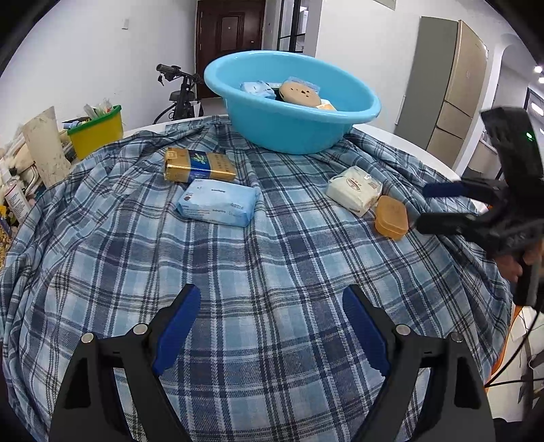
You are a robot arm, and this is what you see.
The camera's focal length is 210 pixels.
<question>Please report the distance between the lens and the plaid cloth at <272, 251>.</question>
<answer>It's about 19.5cm away.</answer>
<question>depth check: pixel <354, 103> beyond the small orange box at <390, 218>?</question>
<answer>yes</answer>
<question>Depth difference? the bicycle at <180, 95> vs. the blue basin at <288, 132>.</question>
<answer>Roughly 56.9cm.</answer>
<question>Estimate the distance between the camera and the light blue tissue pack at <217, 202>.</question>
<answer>That's 20.0cm.</answer>
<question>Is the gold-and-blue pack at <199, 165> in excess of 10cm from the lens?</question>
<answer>yes</answer>
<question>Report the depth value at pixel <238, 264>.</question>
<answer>18.3cm or so.</answer>
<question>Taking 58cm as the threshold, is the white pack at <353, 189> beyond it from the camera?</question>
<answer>no</answer>
